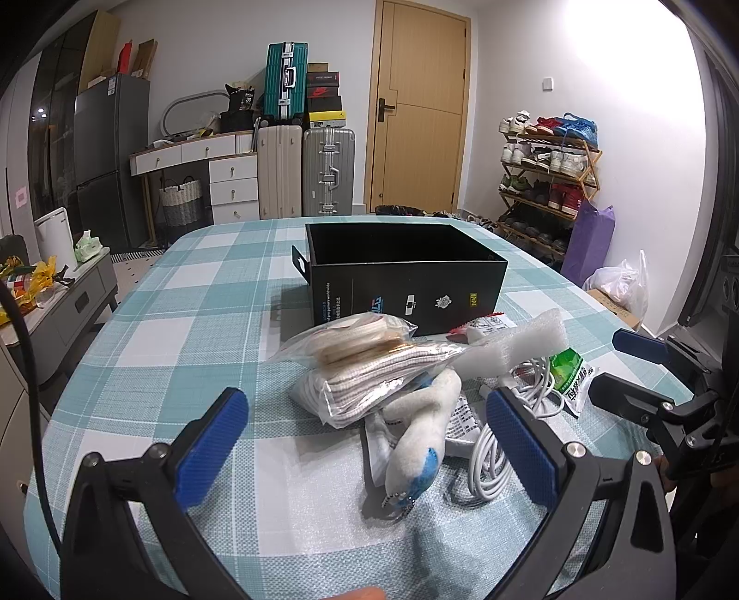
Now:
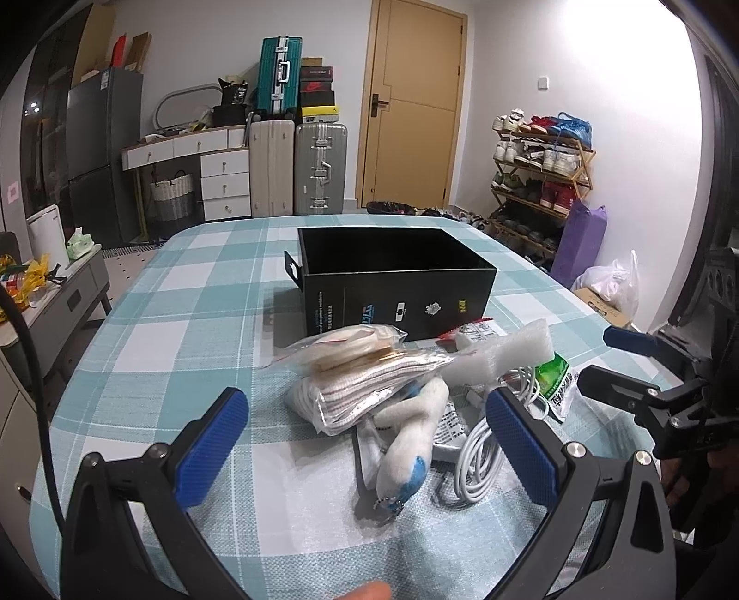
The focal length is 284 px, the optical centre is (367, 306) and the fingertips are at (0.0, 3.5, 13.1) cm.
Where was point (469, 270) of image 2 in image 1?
[479, 262]
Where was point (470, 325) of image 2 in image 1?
[482, 319]
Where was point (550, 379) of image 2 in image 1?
[564, 373]
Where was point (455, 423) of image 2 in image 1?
[468, 417]
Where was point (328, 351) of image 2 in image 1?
[335, 340]
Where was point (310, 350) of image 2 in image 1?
[316, 338]
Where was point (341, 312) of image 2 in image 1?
[349, 304]
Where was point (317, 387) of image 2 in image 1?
[323, 377]
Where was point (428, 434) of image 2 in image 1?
[440, 426]
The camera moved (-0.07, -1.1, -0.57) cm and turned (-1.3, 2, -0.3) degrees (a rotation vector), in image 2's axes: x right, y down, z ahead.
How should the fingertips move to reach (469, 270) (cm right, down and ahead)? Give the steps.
Same point in image 1: (479, 262)
Lens distortion: too large to triangulate
Estimated depth ≈ 24.0 cm
Right of the camera ≈ 9.0 cm
Down from the camera ≈ -3.3 cm
From the fingertips = (right, down, depth) - fingertips = (9.0, -3.3, 24.0) - (0.0, 3.5, 13.1) = (9.0, -6.8, 10.9) cm
Is that point where the fingertips would close? no
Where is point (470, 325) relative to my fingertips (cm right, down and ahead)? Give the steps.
Same point in image 1: (482, 319)
Lens distortion: small
Without the rotation = (482, 319) rotated by (1.3, -2, 0.3) degrees = (470, 313)
Disparity in y = 313 - 325 = -12 px
Pixels from centre = 313 - 306 = 7 px
Depth = (focal length × move down - pixels from centre × move ahead) / disparity = (284 × (-1.1) - 7 × (-0.57)) / (-12) = (-312.4 - (-3.99)) / (-12) = -308.41 / (-12) = 25.7 cm
Right of the camera ≈ 9.8 cm
Down from the camera ≈ 1.8 cm
From the fingertips = (right, down, depth) - fingertips = (9.8, 1.8, 25.7) - (0.0, 3.5, 13.1) = (9.8, -1.7, 12.6) cm
Is that point where the fingertips would close? no
